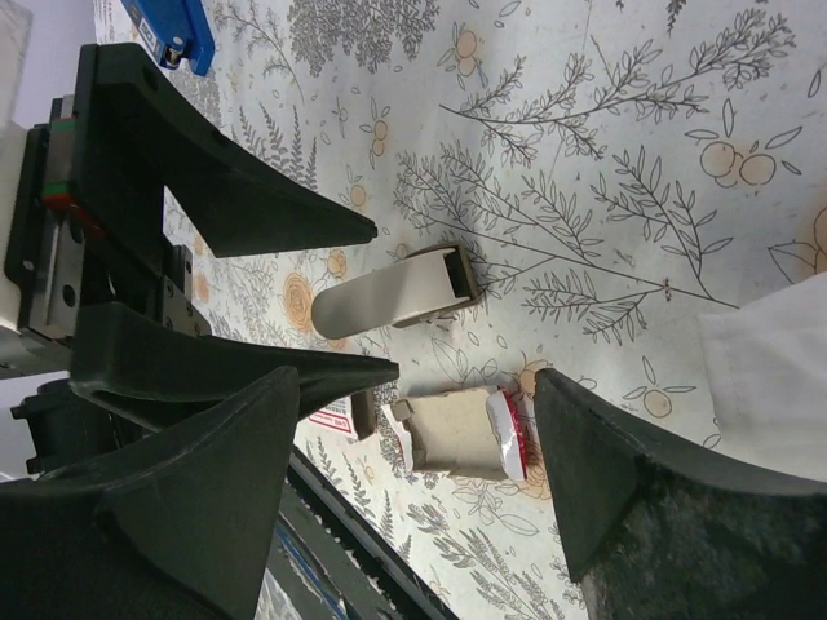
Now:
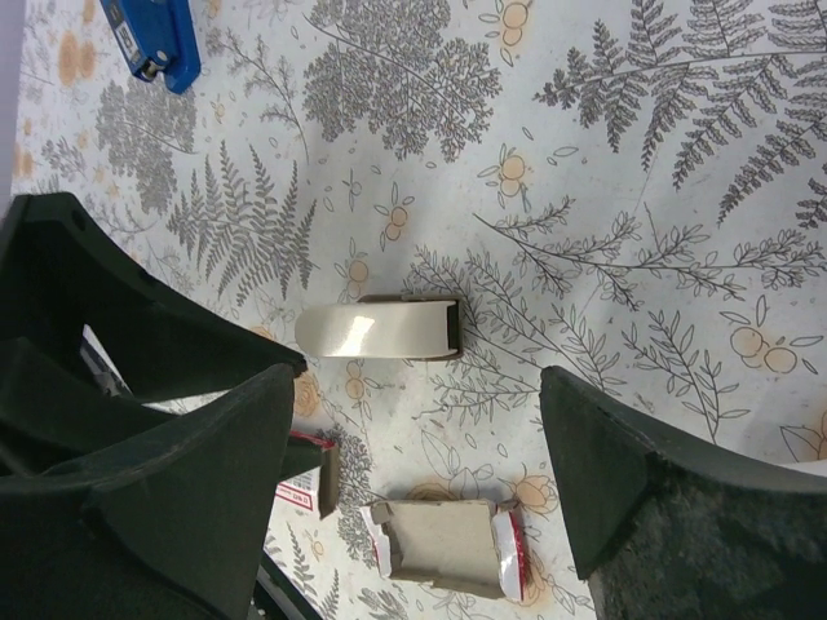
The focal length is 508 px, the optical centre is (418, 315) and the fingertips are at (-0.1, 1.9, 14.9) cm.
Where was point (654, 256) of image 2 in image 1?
[609, 92]
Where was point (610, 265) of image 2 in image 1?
[569, 116]
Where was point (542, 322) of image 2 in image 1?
[516, 198]
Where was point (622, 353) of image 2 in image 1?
[594, 209]
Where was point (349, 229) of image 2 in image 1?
[344, 156]
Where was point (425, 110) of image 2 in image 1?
[385, 14]
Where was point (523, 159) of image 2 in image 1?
[474, 31]
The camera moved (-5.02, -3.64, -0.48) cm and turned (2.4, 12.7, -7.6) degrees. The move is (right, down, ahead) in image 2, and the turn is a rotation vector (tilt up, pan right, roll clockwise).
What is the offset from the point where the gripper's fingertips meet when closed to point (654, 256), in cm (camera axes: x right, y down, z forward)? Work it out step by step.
In image 1: (609, 92)
Lens distortion: small
Corrected for the turn = (609, 92) rotated by (-2.4, -12.7, 7.6) degrees = (511, 147)
Parallax in x = 511 − 654 = -143 px
Pixels from centre = 511 − 418 = 93 px
Depth = (focal length × move right − pixels from centre × move ahead) / parallax = (508 × (-5.02) − 93 × (-0.48)) / (-143) = (-2550.16 − (-44.64)) / (-143) = -2505.52 / (-143) = 17.5 cm
Right of the camera = (x − centre x) × depth / focal length = (654 − 418) × 17.5 / 508 = 8.1 cm
Down from the camera = (y − centre y) × depth / focal length = (256 − 315) × 17.5 / 508 = -2.0 cm
From the fingertips = (right, down, depth) − fingertips = (8.1, -2.0, 17.5) − (-0.1, 1.9, 14.9) = (8.2, -3.9, 2.6) cm
Would closing now pinch that exact spot? no
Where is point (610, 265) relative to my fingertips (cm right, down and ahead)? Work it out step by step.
In image 1: (569, 116)
Lens distortion: small
Corrected for the turn = (569, 116) rotated by (-2.4, -12.7, 7.6) degrees = (473, 161)
Parallax in x = 473 − 610 = -137 px
Pixels from centre = 473 − 418 = 55 px
Depth = (focal length × move right − pixels from centre × move ahead) / parallax = (508 × (-5.02) − 55 × (-0.48)) / (-137) = (-2550.16 − (-26.4)) / (-137) = -2523.76 / (-137) = 18.4 cm
Right of the camera = (x − centre x) × depth / focal length = (610 − 418) × 18.4 / 508 = 7.0 cm
Down from the camera = (y − centre y) × depth / focal length = (265 − 315) × 18.4 / 508 = -1.8 cm
From the fingertips = (right, down, depth) − fingertips = (7.0, -1.8, 18.4) − (-0.1, 1.9, 14.9) = (7.1, -3.7, 3.5) cm
Would closing now pinch that exact spot? no
